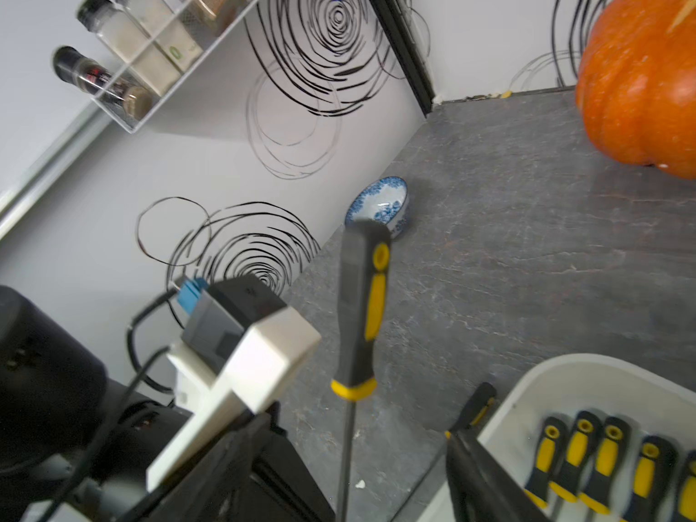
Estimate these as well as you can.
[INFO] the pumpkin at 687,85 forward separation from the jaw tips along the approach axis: 7.9 inches
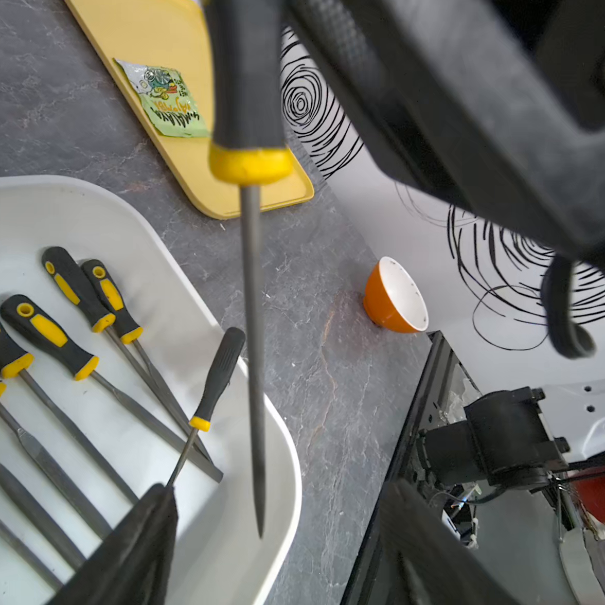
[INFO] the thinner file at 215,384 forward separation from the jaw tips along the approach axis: 4.1 inches
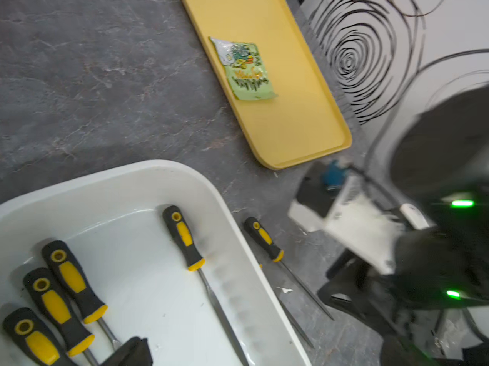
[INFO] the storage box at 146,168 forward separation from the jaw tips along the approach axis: 4.7 inches
